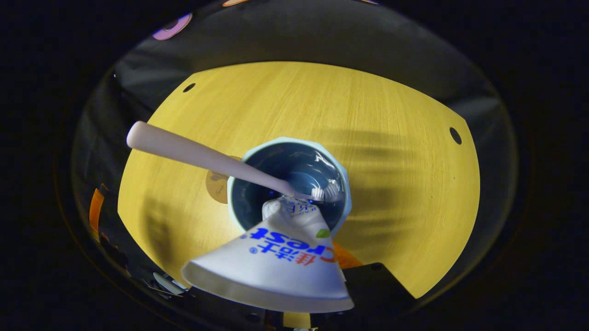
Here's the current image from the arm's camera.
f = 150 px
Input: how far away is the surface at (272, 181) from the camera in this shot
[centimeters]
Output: 8.9
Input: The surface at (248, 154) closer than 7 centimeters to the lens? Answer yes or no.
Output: no
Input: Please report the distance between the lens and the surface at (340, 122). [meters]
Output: 0.206
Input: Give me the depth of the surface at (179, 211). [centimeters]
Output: 18.8
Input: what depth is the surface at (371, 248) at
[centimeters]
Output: 15.2
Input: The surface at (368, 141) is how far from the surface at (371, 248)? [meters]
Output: 0.171
